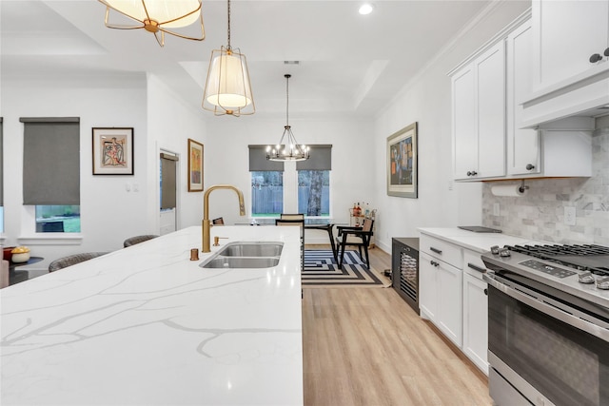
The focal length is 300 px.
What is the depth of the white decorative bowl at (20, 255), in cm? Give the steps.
Opposite edges: (11, 254), (30, 254)
Actual size ≈ 19.6 cm
Size in the image = 30 - 11 = 19 px
Depth = focal length * actual size / size in the image = 300 * 19.6 / 19 = 309.5 cm
